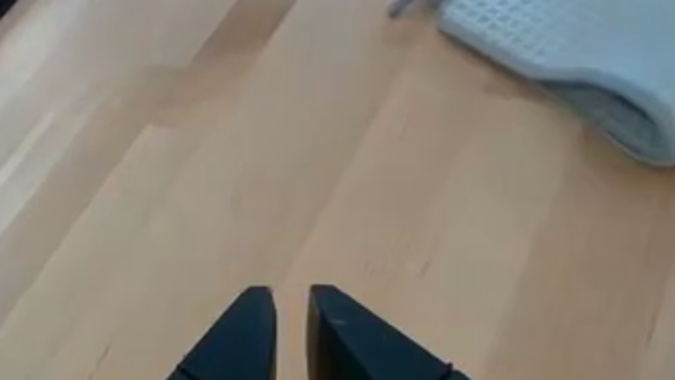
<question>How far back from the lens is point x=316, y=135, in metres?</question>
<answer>About 0.351 m</answer>
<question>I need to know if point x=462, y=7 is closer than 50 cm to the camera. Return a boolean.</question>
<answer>True</answer>
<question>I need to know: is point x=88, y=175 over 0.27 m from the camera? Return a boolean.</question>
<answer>True</answer>
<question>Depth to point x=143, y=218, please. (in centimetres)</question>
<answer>About 34.8 cm</answer>
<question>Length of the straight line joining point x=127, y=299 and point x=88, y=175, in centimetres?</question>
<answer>About 10.4 cm</answer>
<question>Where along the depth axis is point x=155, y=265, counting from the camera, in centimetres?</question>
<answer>About 32.5 cm</answer>
